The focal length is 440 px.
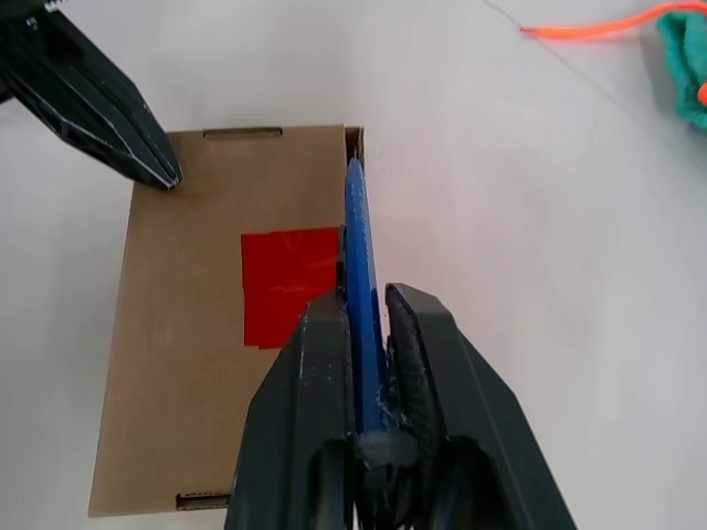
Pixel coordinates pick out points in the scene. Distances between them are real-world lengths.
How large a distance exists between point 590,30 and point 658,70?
0.05 m

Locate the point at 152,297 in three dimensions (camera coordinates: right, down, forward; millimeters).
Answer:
(-66, 11, 146)

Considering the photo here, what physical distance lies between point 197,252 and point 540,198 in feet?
0.60

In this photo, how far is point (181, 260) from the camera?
151 millimetres

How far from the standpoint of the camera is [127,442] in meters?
0.13

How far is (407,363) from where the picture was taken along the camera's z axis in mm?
70

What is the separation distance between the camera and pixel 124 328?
14.1cm

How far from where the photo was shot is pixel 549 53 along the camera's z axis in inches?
10.88

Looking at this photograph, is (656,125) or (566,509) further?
(656,125)

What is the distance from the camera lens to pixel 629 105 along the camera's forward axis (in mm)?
262

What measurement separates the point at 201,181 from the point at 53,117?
5.1cm

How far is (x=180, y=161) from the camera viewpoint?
0.547 ft

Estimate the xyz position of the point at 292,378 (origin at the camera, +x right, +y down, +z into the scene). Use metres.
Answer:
(-0.008, 0.017, 0.064)

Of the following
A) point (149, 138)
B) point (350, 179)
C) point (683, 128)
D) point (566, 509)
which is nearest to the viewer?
point (566, 509)

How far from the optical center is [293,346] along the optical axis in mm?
69

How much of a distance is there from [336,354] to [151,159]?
0.394 feet

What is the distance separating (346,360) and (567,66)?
285 mm

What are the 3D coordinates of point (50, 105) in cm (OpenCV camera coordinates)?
(-9.8, -5.2, 14.1)

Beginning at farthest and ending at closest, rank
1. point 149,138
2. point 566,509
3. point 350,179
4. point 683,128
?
point 683,128, point 149,138, point 350,179, point 566,509

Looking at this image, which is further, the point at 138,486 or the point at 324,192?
the point at 324,192

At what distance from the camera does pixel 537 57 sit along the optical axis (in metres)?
0.28

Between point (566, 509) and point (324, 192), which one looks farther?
point (324, 192)
